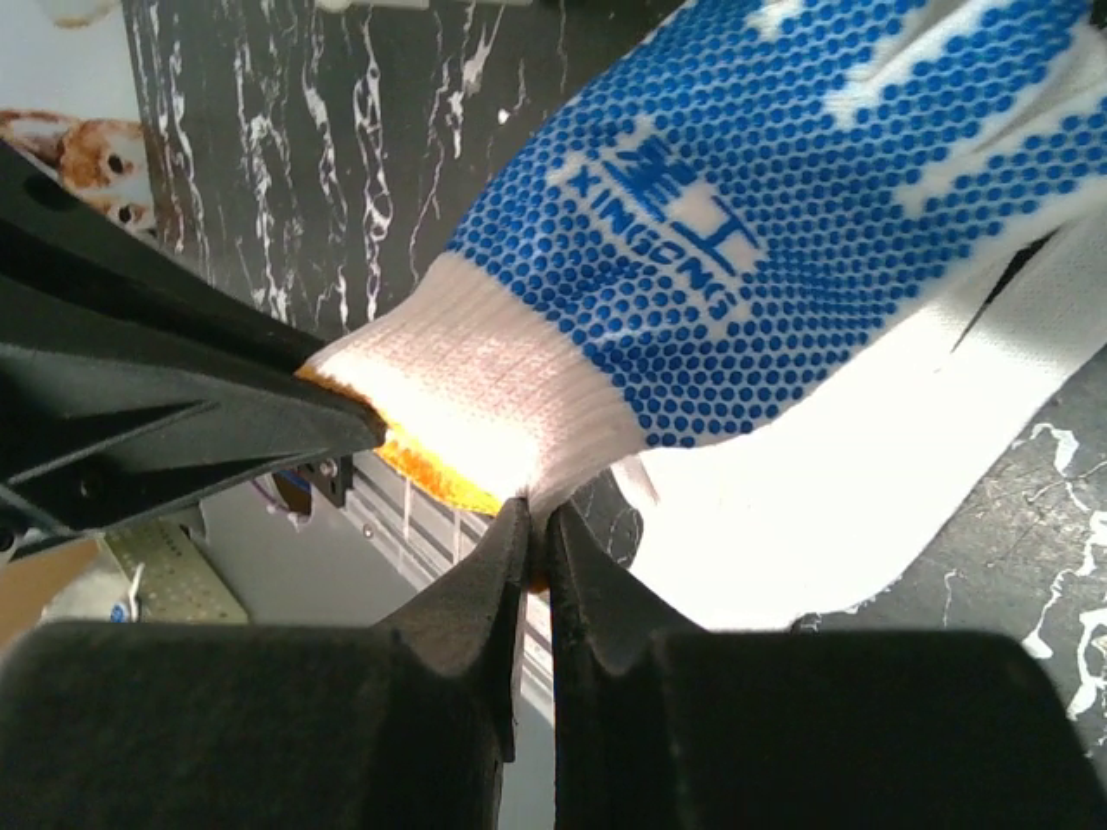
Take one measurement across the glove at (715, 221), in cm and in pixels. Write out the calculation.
True span ≈ 9.0 cm
Edges: (612, 66), (822, 381)
Apparent span = √((822 − 612)² + (381 − 66)²) = 379 px
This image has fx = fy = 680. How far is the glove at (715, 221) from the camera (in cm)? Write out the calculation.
Distance = focal length × true span / apparent span = 680 × 9.0 / 379 = 16.1 cm
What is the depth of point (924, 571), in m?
0.201
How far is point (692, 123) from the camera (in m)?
0.156
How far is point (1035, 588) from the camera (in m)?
0.181
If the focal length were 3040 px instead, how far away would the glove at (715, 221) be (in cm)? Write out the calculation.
Distance = focal length × true span / apparent span = 3040 × 9.0 / 379 = 72.2 cm
